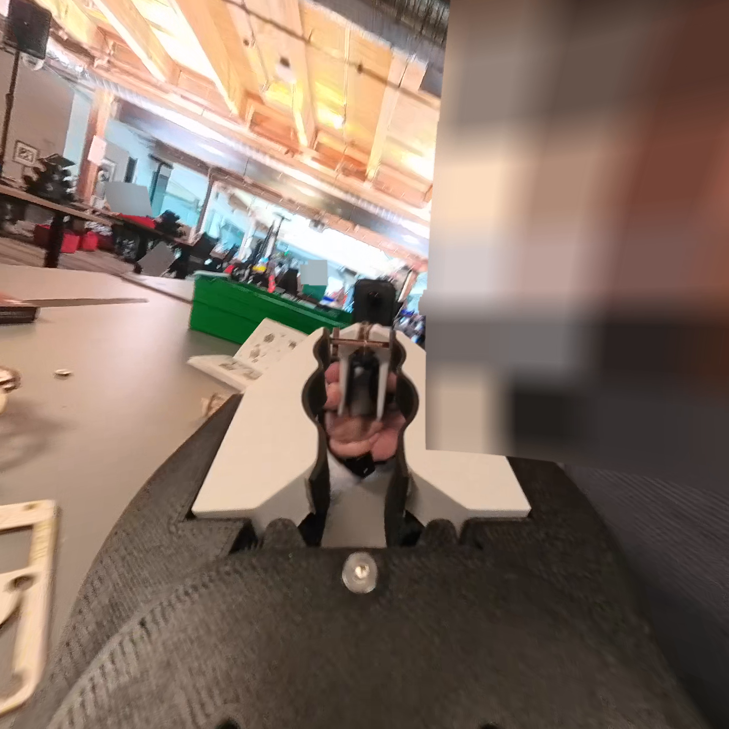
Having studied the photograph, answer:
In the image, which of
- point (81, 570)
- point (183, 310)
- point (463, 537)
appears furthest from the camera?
point (183, 310)

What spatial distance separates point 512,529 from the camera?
6.0 cm

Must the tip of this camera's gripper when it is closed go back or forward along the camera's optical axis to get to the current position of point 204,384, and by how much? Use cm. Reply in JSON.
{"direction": "forward", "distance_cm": 20.9}

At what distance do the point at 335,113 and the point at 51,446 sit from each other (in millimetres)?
5775

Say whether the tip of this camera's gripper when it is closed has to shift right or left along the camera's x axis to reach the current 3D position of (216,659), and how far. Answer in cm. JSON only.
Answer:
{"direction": "left", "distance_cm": 2.0}

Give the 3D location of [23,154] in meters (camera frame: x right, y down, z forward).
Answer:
(-4.790, -2.954, 4.299)

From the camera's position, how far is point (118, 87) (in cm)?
485.3

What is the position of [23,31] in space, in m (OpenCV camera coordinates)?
(-2.307, -2.253, 2.068)

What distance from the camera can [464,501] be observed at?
0.213ft

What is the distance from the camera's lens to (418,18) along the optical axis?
1926mm

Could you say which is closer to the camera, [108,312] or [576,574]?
[576,574]

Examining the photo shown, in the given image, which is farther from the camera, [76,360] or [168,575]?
[76,360]

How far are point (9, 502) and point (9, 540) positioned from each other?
27 mm

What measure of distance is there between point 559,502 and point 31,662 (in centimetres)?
17.2

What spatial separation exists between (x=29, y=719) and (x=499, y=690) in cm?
6.1

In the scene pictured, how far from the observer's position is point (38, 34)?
2.089 metres

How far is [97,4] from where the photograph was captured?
11.630 feet

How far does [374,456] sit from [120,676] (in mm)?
246

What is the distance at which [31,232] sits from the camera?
3.970 meters

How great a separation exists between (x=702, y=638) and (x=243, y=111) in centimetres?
673.1

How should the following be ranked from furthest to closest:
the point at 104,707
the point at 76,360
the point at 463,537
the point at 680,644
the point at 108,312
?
the point at 108,312, the point at 76,360, the point at 680,644, the point at 463,537, the point at 104,707

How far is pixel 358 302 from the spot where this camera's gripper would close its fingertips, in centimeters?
17.1

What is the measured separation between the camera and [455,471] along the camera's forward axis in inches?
2.81

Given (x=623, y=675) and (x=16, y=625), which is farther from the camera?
(x=16, y=625)

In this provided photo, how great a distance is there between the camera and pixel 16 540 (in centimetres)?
13.7

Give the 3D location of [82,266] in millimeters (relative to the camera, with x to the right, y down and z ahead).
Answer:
(-3373, -1170, 3659)

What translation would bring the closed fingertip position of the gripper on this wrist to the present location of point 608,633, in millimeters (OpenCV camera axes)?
(37, 56, -105)
